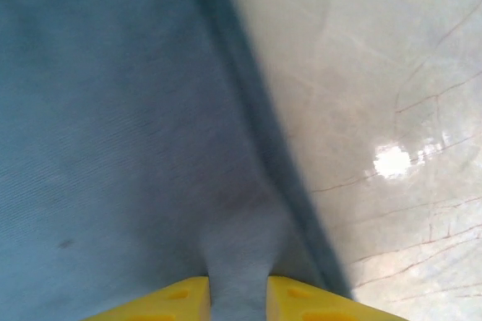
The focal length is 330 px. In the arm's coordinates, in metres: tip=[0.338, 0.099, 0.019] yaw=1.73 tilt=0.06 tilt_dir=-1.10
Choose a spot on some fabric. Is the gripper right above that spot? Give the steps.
Fabric: pixel (133, 172)
Spot straight below the gripper: (237, 284)
Gap right in the image ≈ -0.025 m
Gap up in the image ≈ 0.037 m
Image right, in the arm's axes = (cos(yaw), sin(yaw)) = (cos(1.73), sin(1.73)) = (-0.159, 0.987)
Image up, in the arm's axes = (-sin(yaw), cos(yaw)) = (-0.987, -0.159)
Move = gap right * image right + gap up * image up = -0.025 * (-0.159, 0.987) + 0.037 * (-0.987, -0.159) = (-0.033, -0.031) m
New position = tip + move = (0.338, 0.099) + (-0.033, -0.031) = (0.305, 0.068) m
Distance to move = sqrt((-0.033)^2 + (-0.031)^2) = 0.045 m
Lined up (within 0.02 m)? 0.045 >= 0.02, so no
